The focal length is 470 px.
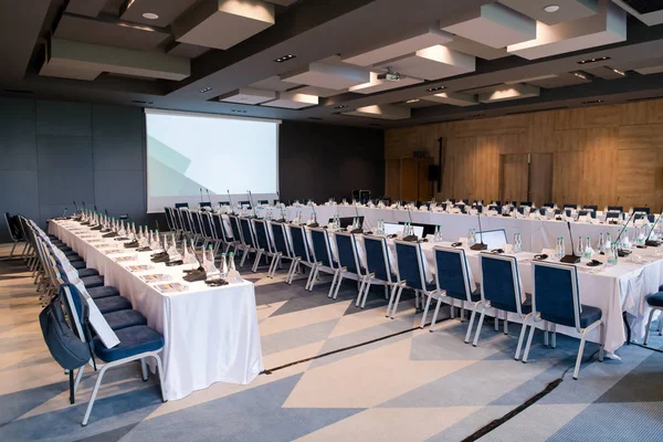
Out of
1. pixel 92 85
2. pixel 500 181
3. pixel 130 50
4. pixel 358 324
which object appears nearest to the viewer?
pixel 358 324

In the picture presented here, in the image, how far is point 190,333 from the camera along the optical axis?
3523 millimetres

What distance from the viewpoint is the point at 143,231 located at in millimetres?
6504

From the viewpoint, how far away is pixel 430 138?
17.2 meters

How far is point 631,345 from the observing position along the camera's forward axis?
459 centimetres

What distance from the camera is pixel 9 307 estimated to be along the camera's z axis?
19.8 feet

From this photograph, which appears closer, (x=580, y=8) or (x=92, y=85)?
(x=580, y=8)

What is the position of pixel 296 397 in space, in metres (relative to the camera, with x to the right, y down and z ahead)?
(-0.27, 1.34, 3.57)

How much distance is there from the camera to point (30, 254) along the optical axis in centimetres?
951

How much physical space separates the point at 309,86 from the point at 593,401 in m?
9.25

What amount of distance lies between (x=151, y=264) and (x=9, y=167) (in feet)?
31.2

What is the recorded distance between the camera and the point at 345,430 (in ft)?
10.2

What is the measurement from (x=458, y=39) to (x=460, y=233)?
455 centimetres

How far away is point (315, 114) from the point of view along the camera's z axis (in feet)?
47.4

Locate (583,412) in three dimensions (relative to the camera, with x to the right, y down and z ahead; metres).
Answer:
(1.78, 1.35, 3.31)

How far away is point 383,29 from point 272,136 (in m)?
10.6

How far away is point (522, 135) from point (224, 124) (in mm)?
9318

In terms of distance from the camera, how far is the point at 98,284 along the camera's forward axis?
528 centimetres

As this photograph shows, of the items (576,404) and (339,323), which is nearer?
(576,404)

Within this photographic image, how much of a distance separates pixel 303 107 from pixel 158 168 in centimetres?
468

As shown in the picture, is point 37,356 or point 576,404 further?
point 37,356

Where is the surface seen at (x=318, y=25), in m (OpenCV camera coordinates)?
(-0.16, -2.40, 5.77)

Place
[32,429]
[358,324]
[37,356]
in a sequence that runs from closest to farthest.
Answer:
[32,429] → [37,356] → [358,324]
